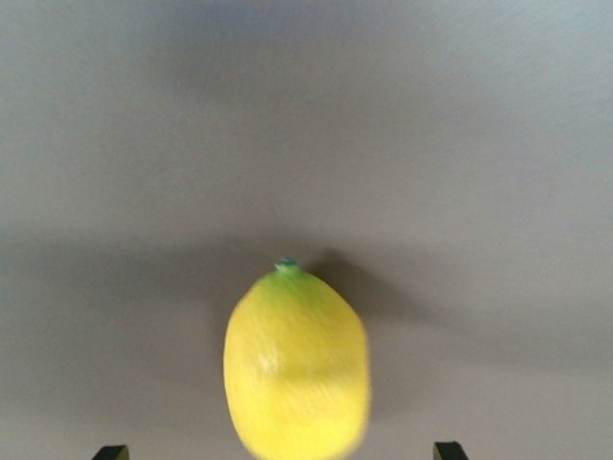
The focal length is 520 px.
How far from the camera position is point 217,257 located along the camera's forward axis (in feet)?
0.794

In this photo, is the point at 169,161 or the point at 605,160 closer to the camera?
the point at 605,160

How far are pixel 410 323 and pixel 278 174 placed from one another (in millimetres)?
92

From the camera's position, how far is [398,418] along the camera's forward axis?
260 mm

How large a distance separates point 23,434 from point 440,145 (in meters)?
0.305

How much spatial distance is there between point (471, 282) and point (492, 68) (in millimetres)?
89

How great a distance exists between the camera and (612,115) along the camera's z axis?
18.8cm

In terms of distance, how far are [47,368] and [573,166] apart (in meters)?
0.288

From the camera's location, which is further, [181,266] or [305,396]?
[181,266]

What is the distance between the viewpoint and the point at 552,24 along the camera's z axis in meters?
0.181

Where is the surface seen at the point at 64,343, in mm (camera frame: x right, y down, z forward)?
(-133, 63, 281)

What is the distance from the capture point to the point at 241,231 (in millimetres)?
235

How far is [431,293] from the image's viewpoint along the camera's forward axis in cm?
22.9

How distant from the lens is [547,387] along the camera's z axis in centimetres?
23.8

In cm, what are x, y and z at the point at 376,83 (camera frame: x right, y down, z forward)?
(2.7, -5.6, 19.9)

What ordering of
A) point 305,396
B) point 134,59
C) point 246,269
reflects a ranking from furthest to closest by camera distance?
point 246,269 → point 134,59 → point 305,396

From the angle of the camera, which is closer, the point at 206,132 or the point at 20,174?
the point at 206,132

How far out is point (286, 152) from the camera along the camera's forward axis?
0.216 m

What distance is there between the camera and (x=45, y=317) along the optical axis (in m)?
0.276

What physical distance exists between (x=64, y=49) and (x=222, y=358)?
0.520 feet

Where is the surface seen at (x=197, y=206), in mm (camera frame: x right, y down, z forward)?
(-49, -10, 233)

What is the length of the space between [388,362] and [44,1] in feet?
0.705

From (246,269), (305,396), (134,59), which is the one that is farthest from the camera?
(246,269)
